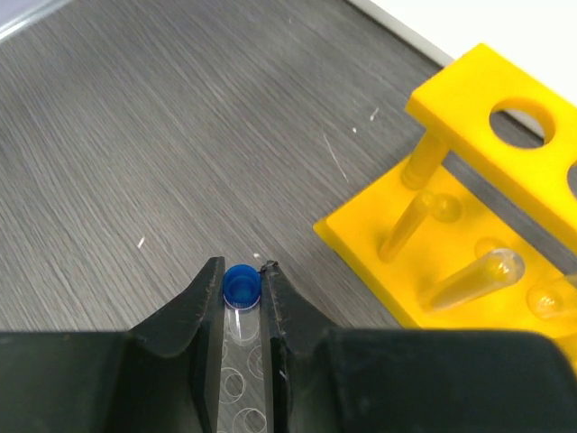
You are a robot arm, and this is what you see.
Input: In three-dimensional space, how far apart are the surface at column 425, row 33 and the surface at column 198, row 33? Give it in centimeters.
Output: 16.1 centimeters
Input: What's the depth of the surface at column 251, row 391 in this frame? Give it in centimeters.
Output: 19.3 centimeters
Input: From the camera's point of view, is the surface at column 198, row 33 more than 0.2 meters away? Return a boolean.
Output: true
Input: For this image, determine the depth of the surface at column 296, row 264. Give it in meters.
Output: 0.220 meters
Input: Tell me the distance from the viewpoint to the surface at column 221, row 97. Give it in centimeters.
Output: 26.4 centimeters
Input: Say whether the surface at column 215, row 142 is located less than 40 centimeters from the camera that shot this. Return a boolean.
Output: true
